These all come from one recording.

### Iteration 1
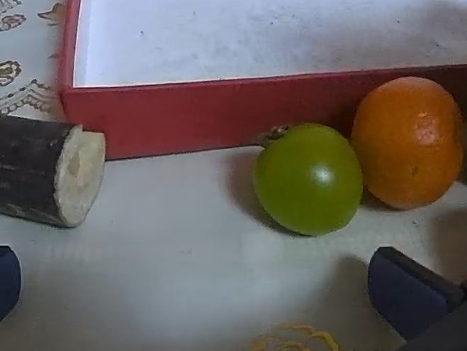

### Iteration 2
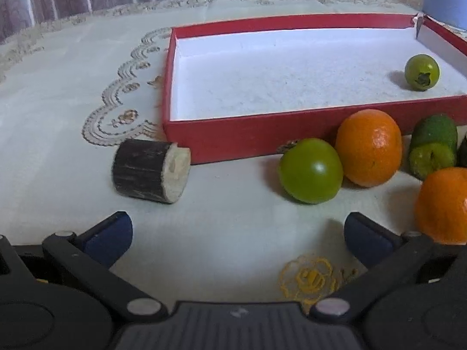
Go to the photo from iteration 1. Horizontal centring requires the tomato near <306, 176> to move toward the left.
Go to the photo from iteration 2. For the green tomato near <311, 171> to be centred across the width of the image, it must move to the left.
